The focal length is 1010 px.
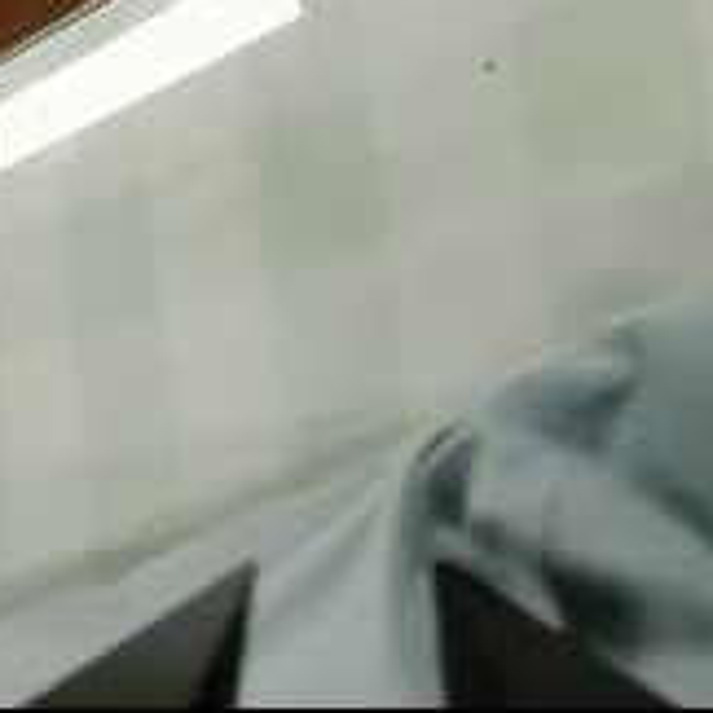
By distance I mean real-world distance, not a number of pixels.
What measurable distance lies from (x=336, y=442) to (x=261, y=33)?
119mm

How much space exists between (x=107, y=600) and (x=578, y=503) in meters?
0.155

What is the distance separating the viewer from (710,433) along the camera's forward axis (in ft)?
0.717

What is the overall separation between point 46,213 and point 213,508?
12.3cm

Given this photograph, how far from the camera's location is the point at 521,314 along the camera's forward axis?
236mm

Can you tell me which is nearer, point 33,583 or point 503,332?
point 503,332

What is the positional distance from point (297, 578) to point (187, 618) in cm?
11.5

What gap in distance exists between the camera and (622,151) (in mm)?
225

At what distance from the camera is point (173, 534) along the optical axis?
0.295 metres

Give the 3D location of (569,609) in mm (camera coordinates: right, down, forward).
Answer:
(49, 59, 232)

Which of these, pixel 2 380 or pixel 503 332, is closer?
pixel 503 332

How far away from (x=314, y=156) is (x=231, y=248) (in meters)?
0.037

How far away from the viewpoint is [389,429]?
0.837ft

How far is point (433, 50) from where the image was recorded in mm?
255

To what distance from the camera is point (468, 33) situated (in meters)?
0.250

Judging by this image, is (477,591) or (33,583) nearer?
(477,591)

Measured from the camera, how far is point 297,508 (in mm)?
273

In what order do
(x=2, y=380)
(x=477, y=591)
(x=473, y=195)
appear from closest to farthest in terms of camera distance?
(x=477, y=591), (x=473, y=195), (x=2, y=380)

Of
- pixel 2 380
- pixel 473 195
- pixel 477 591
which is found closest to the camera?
pixel 477 591

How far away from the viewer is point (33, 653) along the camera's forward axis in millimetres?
327

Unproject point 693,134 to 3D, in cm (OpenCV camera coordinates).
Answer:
(7.1, -4.7, 21.7)

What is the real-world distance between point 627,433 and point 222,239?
5.09 inches

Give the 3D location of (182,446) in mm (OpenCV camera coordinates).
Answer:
(-51, 26, 293)
